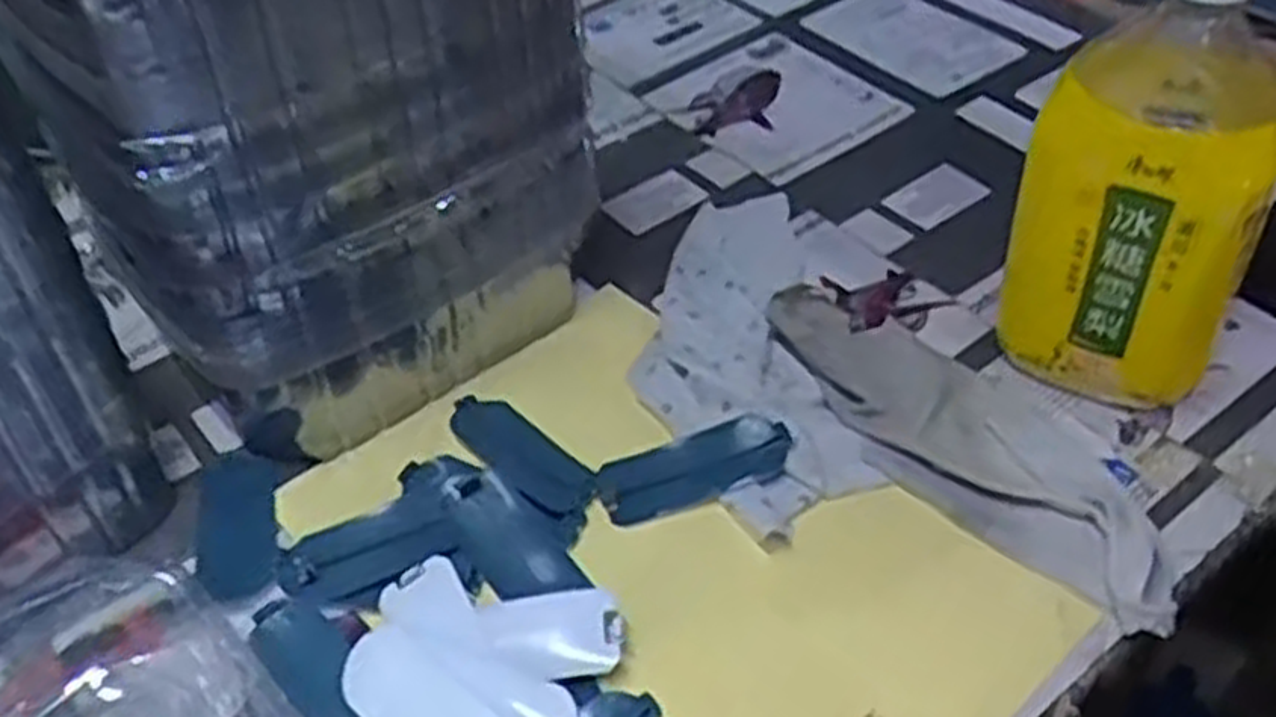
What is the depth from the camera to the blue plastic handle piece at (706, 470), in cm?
48.8
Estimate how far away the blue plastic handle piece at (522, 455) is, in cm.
50.4
